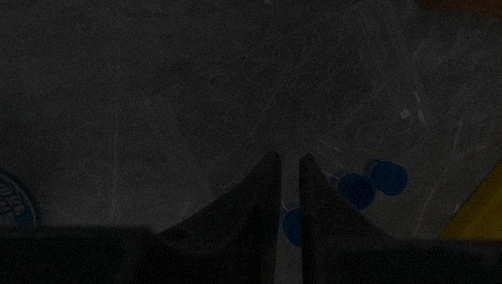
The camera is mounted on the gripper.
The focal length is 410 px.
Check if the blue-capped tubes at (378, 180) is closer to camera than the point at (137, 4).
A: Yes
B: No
A
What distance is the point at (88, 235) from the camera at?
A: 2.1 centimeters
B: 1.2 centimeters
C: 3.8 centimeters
C
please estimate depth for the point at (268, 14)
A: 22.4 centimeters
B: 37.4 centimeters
A
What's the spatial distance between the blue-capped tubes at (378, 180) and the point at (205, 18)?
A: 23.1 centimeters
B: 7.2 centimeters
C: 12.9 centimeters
C
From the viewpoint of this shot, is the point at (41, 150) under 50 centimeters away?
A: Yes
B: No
A
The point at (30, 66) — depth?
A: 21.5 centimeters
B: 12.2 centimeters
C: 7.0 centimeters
A
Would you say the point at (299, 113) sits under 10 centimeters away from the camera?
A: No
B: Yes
A
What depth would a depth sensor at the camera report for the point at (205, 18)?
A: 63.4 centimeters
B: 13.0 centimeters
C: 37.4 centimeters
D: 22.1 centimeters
D
